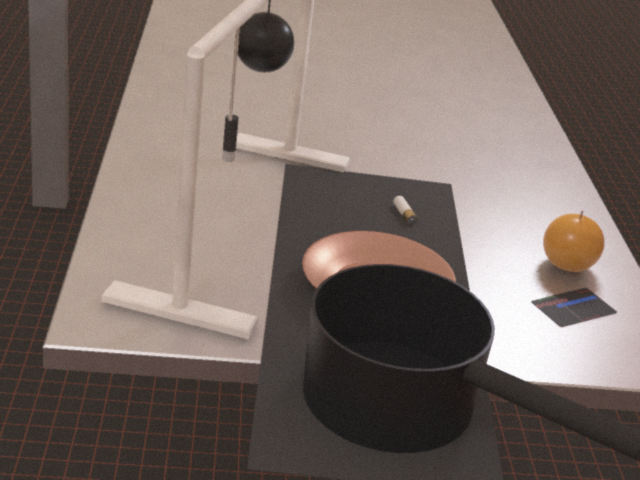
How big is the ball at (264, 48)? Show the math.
Actual size ≈ 6.2 cm
Edges: (263, 72), (268, 14)
Size in pixels = √((268 - 263)² + (72 - 14)²) = 58 px
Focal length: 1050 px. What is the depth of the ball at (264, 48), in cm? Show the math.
Depth = focal length × actual size / size in pixels = 1050 × 6.2 / 58 = 112.2 cm
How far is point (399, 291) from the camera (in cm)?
105.0
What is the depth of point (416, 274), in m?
1.038
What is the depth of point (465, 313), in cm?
102.1
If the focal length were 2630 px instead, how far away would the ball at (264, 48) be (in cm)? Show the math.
Depth = focal length × actual size / size in pixels = 2630 × 6.2 / 58 = 281.1 cm
